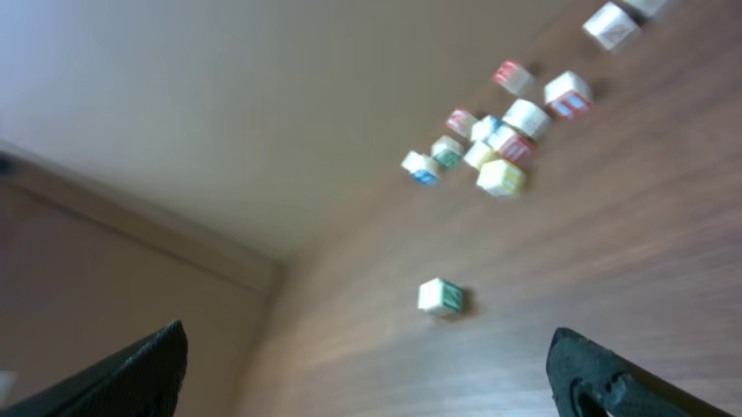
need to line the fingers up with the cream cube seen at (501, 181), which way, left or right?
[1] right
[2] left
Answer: [1]
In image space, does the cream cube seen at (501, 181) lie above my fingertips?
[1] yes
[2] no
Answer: [1]
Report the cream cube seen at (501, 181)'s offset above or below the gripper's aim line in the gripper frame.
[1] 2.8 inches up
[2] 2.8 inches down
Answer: [2]
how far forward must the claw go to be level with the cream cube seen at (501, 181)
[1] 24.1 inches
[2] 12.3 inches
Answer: [2]
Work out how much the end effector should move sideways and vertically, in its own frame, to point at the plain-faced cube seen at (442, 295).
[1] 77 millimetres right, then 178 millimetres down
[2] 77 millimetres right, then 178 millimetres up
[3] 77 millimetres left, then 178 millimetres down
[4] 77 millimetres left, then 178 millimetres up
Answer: [1]
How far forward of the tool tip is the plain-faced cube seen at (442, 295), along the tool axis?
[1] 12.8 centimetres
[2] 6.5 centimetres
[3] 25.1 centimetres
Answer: [3]
